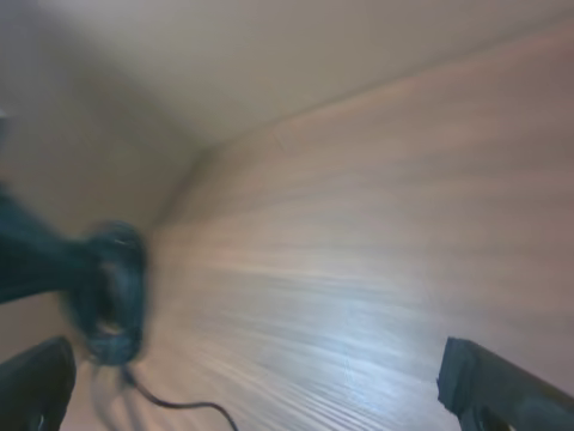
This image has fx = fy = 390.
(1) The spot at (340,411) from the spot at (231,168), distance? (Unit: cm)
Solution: 65.4
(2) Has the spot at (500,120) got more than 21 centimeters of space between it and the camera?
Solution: Yes
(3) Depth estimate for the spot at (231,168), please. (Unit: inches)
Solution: 36.3
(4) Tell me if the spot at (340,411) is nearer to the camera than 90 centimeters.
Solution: Yes
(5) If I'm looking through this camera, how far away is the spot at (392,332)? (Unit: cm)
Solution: 38.8
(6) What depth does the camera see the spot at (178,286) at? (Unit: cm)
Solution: 73.4
